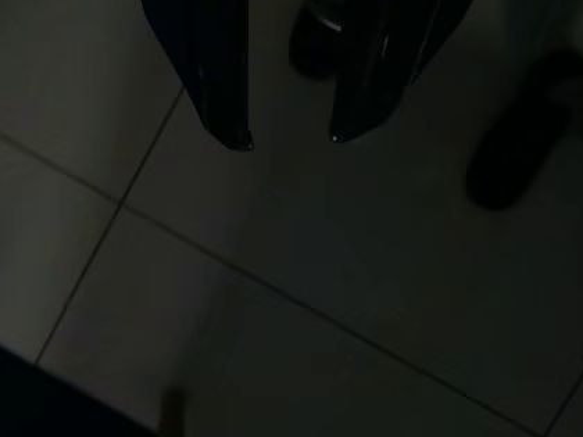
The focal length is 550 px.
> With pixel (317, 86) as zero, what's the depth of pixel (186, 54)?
-54.8 cm
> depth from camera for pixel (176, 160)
63.2 cm
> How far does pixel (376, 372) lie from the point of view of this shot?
66.5 cm
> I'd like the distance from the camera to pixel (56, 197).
62.9 cm
